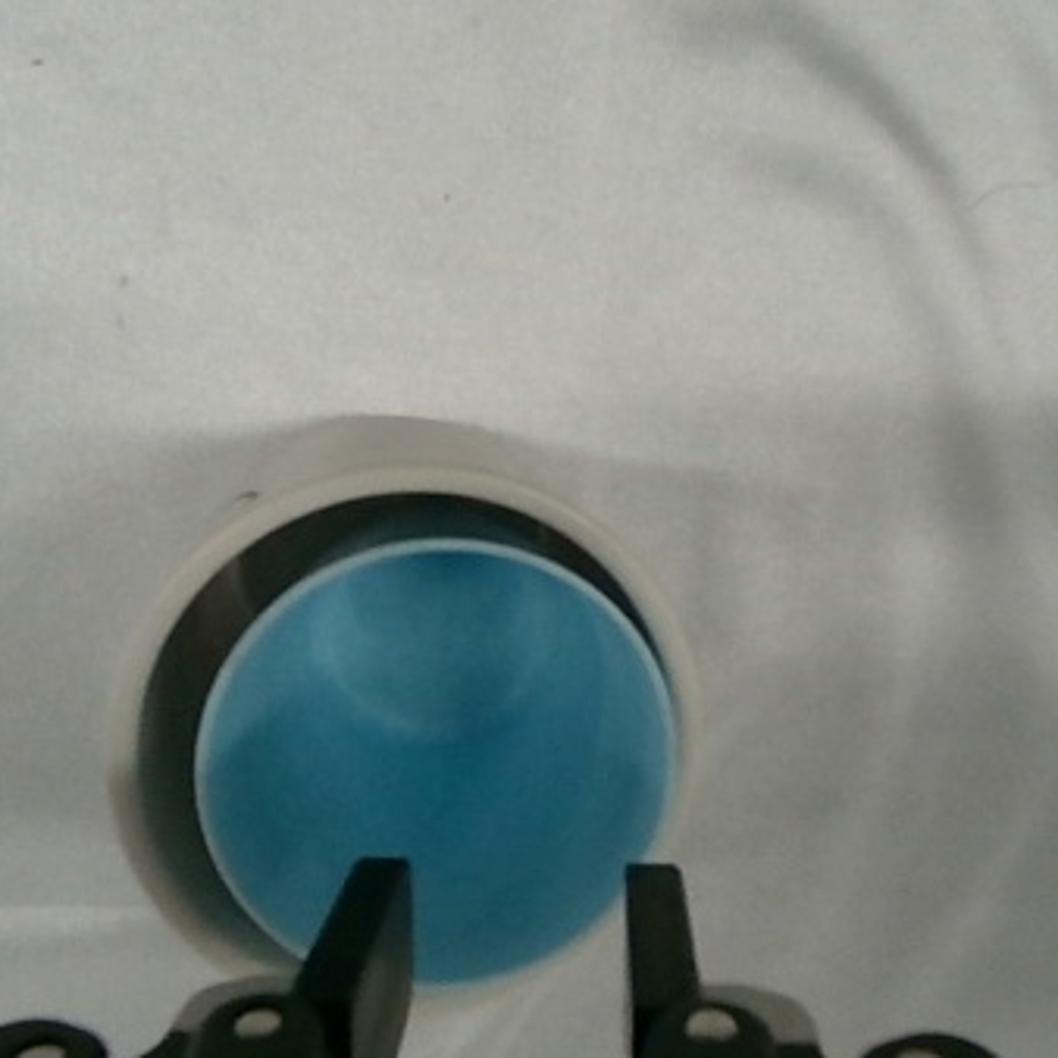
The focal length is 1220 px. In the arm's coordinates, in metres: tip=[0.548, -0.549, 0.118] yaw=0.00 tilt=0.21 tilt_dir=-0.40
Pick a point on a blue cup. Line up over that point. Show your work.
Blue cup: pixel (446, 705)
Going straight down, the gripper lands at: (451, 705)
Offset right in the picture ~ -0.002 m
Offset up in the picture ~ 0.000 m
Picture right, in the arm's axes = (cos(yaw), sin(yaw)) = (cos(0.00), sin(0.00)) = (1.000, 0.000)
Picture up, in the arm's axes = (-sin(yaw), cos(yaw)) = (0.000, 1.000)
Move = offset right * picture right + offset up * picture up = -0.002 * (1.000, 0.000) + 0.000 * (0.000, 1.000) = (-0.002, 0.000) m
New position = tip + move = (0.548, -0.549) + (-0.002, 0.000) = (0.546, -0.549) m
Length of the move = sqrt((-0.002)**2 + 0.000**2) = 0.002 m
Lined up before moving (within 0.02 m)? 0.002 < 0.02, so yes
